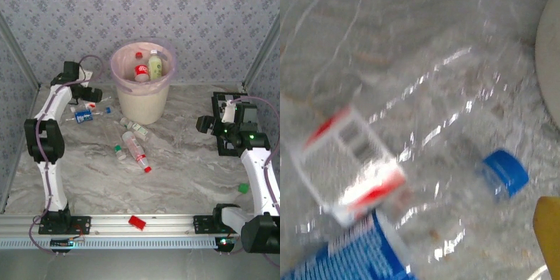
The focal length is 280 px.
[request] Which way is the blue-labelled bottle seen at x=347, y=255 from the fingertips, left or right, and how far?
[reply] 2.7 cm to the left.
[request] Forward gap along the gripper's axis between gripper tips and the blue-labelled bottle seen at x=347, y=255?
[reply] 4.1 cm.
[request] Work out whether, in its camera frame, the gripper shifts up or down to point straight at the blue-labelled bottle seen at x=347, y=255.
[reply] Down.
